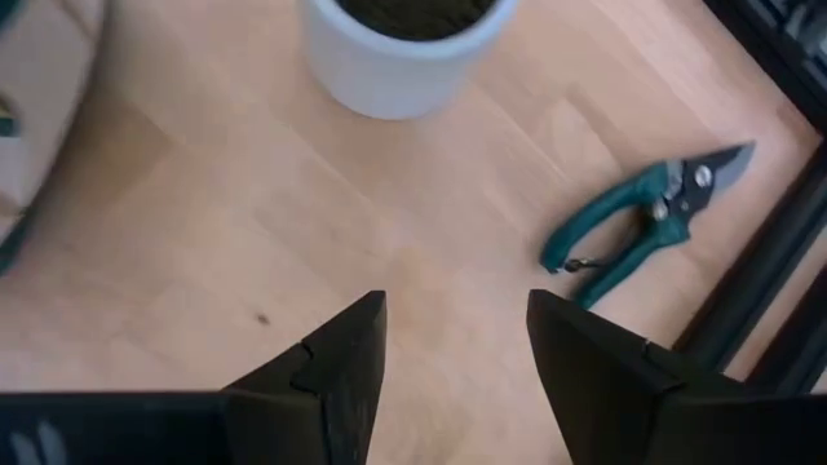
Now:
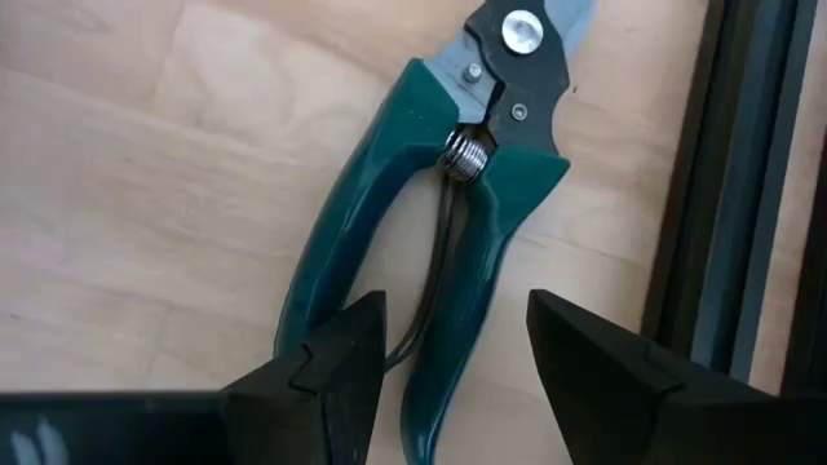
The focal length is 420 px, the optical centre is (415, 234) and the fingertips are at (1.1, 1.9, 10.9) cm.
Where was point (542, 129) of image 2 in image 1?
[686, 219]
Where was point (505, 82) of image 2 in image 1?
[683, 192]
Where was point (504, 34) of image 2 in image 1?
[692, 172]
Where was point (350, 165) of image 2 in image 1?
[597, 197]
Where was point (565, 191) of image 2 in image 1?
[676, 253]
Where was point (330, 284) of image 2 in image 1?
[567, 242]
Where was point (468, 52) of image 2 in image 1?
[679, 170]
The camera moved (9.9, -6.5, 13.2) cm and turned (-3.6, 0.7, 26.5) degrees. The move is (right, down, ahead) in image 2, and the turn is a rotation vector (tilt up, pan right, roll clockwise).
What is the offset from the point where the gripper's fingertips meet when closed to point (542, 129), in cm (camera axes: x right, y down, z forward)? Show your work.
Same point in image 1: (686, 219)
Lens distortion: small
Corrected for the turn = (686, 219) rotated by (3.6, -0.7, -26.5) degrees = (641, 74)
Disparity in x = 641 - 542 = 99 px
Pixels from centre = 641 - 415 = 226 px
Depth = (focal length * move right - pixels from centre * move ahead) / disparity = (420 * 9.9 - 226 * 13.2) / 99 = (4158 - 2983.2) / 99 = 1174.8 / 99 = 11.9 cm
Right of the camera = (x - centre x) * depth / focal length = (542 - 415) * 11.9 / 420 = 3.6 cm
Down from the camera = (y - centre y) * depth / focal length = (129 - 234) * 11.9 / 420 = -3.0 cm
Offset = (right, down, depth) - fingertips = (3.6, -3.0, 11.9) - (1.1, 1.9, 10.9) = (2.5, -4.9, 1.0) cm
Would the fingertips close on that exact spot? no
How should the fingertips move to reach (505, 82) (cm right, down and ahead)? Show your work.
Same point in image 1: (683, 192)
Lens distortion: small
Corrected for the turn = (683, 192) rotated by (3.6, -0.7, -26.5) degrees = (627, 51)
Disparity in x = 627 - 505 = 122 px
Pixels from centre = 627 - 415 = 212 px
Depth = (focal length * move right - pixels from centre * move ahead) / disparity = (420 * 9.9 - 212 * 13.2) / 122 = (4158 - 2798.4) / 122 = 1359.6 / 122 = 11.1 cm
Right of the camera = (x - centre x) * depth / focal length = (505 - 415) * 11.1 / 420 = 2.4 cm
Down from the camera = (y - centre y) * depth / focal length = (82 - 234) * 11.1 / 420 = -4.0 cm
Offset = (right, down, depth) - fingertips = (2.4, -4.0, 11.1) - (1.1, 1.9, 10.9) = (1.3, -5.9, 0.2) cm
Would the fingertips close on that exact spot? no
